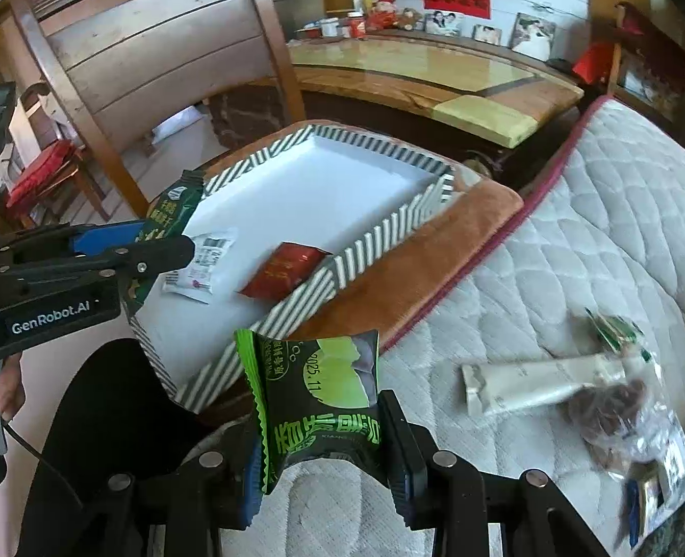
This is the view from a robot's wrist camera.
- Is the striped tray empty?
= No, there are packets in it.
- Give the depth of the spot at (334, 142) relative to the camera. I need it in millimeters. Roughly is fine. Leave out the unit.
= 405
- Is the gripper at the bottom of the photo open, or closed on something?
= Closed on a packet
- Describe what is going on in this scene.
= Wrapped packets are being handled on and around a pale quilted surface, with an open striped tray nearby holding some of them. More packets lie on the quilted surface to the right. Wooden furniture and small ornaments are in the background.
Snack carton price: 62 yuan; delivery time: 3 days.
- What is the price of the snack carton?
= 62 yuan
